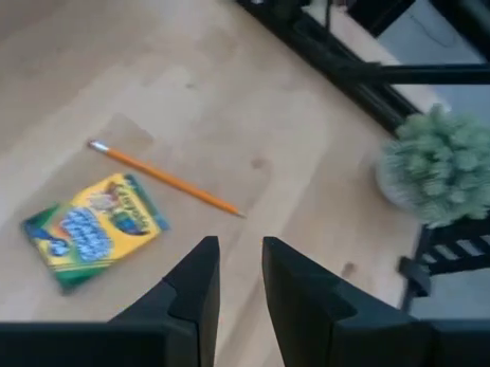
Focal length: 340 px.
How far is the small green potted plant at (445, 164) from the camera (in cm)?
40.9
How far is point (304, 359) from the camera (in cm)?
7.2
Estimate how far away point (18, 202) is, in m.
0.314
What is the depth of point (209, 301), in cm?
7.3
